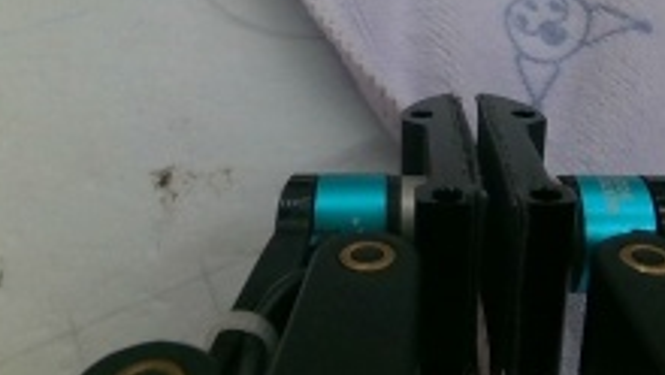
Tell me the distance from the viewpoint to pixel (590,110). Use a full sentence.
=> Pixel (590,110) has a depth from the camera of 0.121 m.
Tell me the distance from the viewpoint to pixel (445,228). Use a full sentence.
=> Pixel (445,228) has a depth from the camera of 0.076 m.
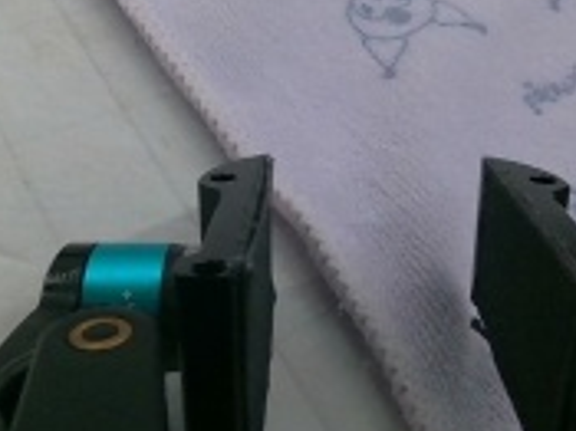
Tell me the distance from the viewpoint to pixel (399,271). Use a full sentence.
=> Pixel (399,271) has a depth from the camera of 0.101 m.
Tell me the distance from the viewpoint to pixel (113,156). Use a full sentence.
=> Pixel (113,156) has a depth from the camera of 0.119 m.
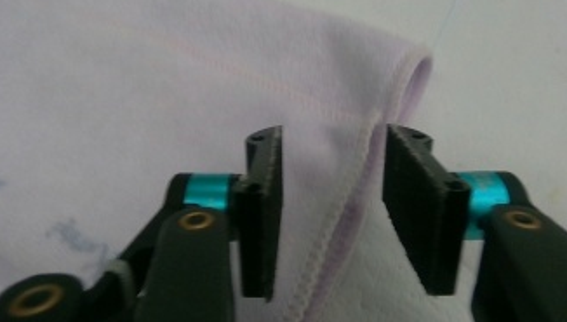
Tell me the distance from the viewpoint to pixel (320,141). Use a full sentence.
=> Pixel (320,141) has a depth from the camera of 0.119 m.
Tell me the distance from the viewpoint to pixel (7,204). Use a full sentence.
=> Pixel (7,204) has a depth from the camera of 0.143 m.
